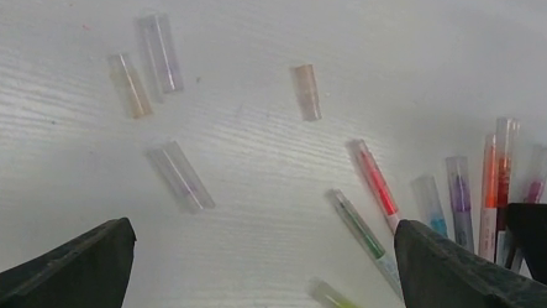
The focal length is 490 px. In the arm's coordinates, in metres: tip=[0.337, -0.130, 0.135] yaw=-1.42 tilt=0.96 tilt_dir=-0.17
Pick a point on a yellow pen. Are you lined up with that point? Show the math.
Yellow pen: at (321, 290)
Where the gripper would land if lowered vertically: (180, 207)
Gap right in the picture ≈ 0.088 m
Gap up in the picture ≈ -0.055 m
Picture right, in the arm's axes = (cos(yaw), sin(yaw)) = (cos(-1.42), sin(-1.42)) = (0.150, -0.989)
Picture up, in the arm's axes = (-sin(yaw), cos(yaw)) = (0.989, 0.150)
Move = gap right × picture right + gap up × picture up = 0.088 × (0.150, -0.989) + (-0.055) × (0.989, 0.150) = (-0.041, -0.095) m
Goal = tip + move = (0.337, -0.130) + (-0.041, -0.095) = (0.296, -0.225) m
Distance to move = √((-0.041)² + (-0.095)²) = 0.103 m
Lined up (within 0.02 m)? 0.103 ≥ 0.02, so no
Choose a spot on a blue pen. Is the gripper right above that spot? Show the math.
Blue pen: at (425, 191)
Where the gripper would land if lowered vertically: (180, 207)
Gap right in the picture ≈ 0.167 m
Gap up in the picture ≈ 0.006 m
Picture right, in the arm's axes = (cos(yaw), sin(yaw)) = (cos(-1.42), sin(-1.42)) = (0.150, -0.989)
Picture up, in the arm's axes = (-sin(yaw), cos(yaw)) = (0.989, 0.150)
Move = gap right × picture right + gap up × picture up = 0.167 × (0.150, -0.989) + 0.006 × (0.989, 0.150) = (0.031, -0.164) m
Goal = tip + move = (0.337, -0.130) + (0.031, -0.164) = (0.368, -0.294) m
Distance to move = √(0.031² + (-0.164)²) = 0.167 m
Lined up (within 0.02 m)? 0.167 ≥ 0.02, so no
